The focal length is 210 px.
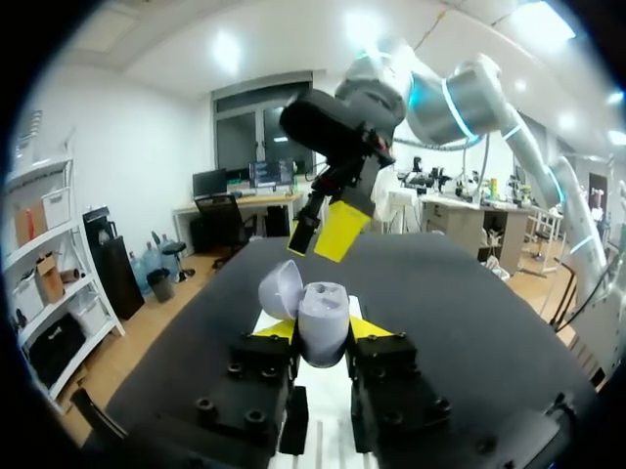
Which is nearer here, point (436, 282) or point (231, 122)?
point (436, 282)

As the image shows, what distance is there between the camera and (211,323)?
0.284 m

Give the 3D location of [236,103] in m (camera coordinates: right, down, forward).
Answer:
(-1.353, -2.139, 2.512)

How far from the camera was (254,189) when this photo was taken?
234.0 centimetres

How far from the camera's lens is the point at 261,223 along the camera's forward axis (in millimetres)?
2331

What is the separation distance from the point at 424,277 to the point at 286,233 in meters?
1.995

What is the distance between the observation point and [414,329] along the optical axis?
257 millimetres

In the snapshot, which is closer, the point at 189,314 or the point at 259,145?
the point at 189,314

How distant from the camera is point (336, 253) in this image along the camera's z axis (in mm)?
146

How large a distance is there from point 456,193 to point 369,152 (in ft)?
7.353

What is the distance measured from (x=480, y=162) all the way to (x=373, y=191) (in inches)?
97.45

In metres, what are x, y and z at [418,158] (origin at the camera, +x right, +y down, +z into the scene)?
(0.957, -0.803, 1.791)

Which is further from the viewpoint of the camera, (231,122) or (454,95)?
(231,122)

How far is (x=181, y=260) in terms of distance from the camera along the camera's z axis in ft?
7.745

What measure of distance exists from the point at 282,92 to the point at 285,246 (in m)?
2.871

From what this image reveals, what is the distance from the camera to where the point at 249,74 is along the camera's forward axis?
2.025 m

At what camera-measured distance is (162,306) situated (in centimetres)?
138.9
